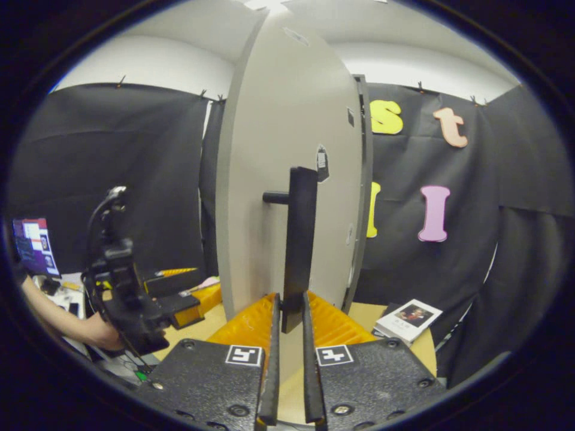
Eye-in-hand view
### What distance separates the door at (275, 179) from the camera?
5.7 inches.

### am i right that point (374, 199) is further from camera than point (325, 354)
Reply YES or NO.
YES.

### I want to know how far point (206, 260) is from the camera.
38.9 inches.

### From the camera's viewpoint, is point (288, 275) closer in than point (402, 164)? Reply YES or NO.
YES.

### Point (410, 276) closer than 21 inches to the lens? Reply YES or NO.
NO.

### what depth is point (206, 229) at
37.3 inches.

### What is the distance between point (374, 199) and the door at (275, 179), measured point to point?
31.6 inches.

